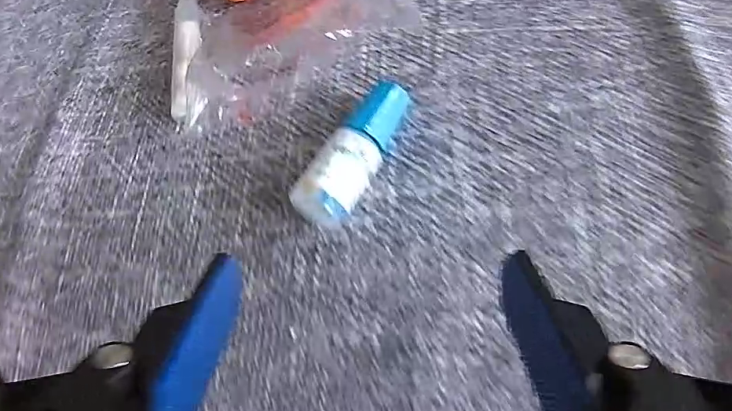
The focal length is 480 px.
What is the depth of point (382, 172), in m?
0.173
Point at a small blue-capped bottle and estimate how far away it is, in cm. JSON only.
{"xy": [348, 155], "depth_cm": 15.9}
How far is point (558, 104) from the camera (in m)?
0.173
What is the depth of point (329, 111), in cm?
19.2
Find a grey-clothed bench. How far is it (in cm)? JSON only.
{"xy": [642, 112], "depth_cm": 16.3}
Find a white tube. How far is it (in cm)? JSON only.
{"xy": [181, 60], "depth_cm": 21.9}
